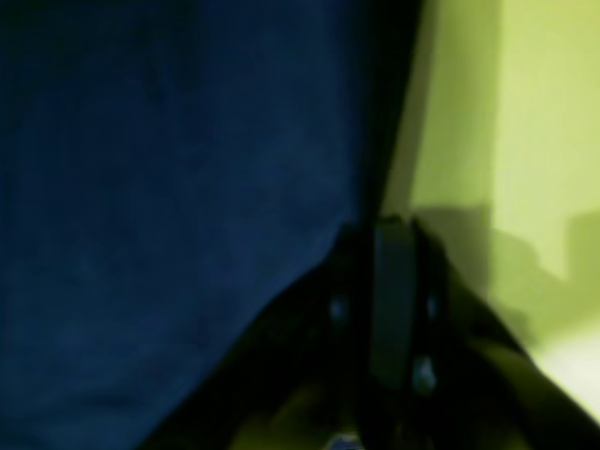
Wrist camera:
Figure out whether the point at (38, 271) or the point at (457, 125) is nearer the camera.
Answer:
The point at (457, 125)
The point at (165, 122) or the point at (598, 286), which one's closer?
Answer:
The point at (598, 286)
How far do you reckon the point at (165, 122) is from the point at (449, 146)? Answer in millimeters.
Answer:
112 millimeters
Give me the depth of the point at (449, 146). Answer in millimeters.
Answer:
175 millimeters
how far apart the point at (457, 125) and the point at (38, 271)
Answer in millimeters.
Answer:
187 millimeters
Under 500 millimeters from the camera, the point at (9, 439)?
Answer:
Yes
